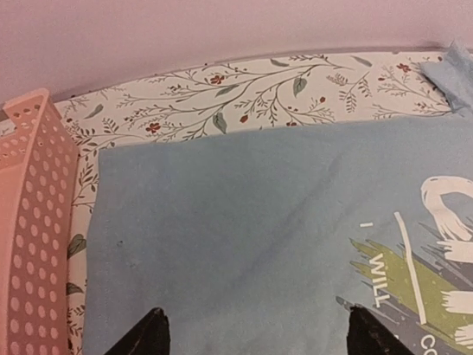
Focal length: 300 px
remaining end effector advance to the pink basket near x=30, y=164? Round it. Answer in a sentence.
The remaining forward travel before the fingers are even with the pink basket is 11 cm.
Give me the fingertip distance to the T-shirt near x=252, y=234. Round it. Answer in a sentence.
The separation between the fingertips and the T-shirt measures 13 cm.
Relative to the gripper, how far over to the left or right is the pink basket? Round it. Answer in a sentence.
The arm's lateral step to align the jaws with the pink basket is 18 cm left.
